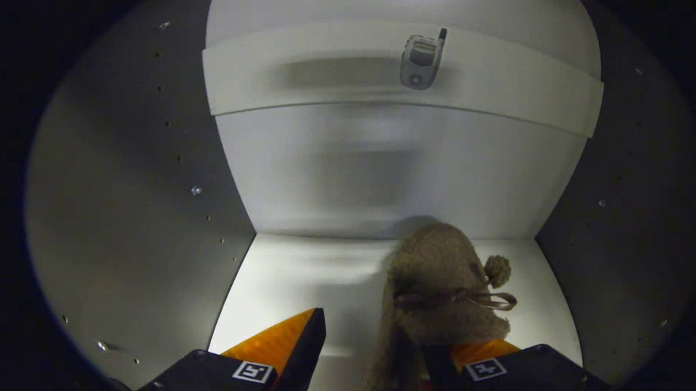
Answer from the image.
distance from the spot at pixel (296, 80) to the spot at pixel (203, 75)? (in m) 0.085m
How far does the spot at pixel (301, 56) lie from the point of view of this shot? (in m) 0.138m
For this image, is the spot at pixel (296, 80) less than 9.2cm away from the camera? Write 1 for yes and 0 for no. 0
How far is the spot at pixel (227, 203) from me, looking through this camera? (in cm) 20.9cm
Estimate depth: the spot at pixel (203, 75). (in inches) 5.7in
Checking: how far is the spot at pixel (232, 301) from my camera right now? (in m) 0.184m
